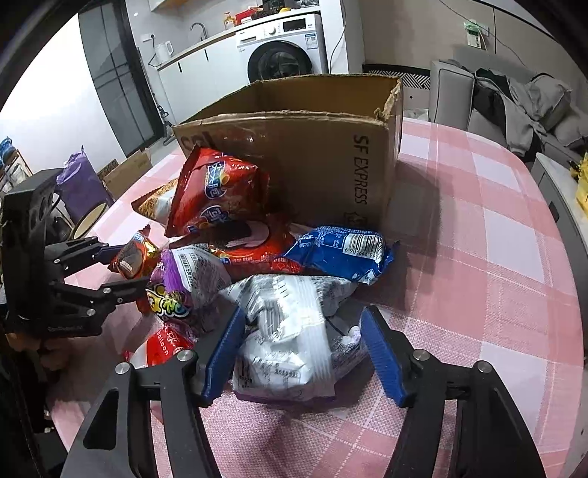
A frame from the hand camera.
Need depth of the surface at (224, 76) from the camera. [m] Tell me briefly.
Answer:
1.80 meters or so.
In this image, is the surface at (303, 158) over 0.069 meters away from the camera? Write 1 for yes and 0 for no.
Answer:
1
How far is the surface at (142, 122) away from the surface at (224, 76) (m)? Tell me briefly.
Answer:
Just about 1.23 meters.
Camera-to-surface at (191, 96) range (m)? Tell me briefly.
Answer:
Approximately 2.14 meters.
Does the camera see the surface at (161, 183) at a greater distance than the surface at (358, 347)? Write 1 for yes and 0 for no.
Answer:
1
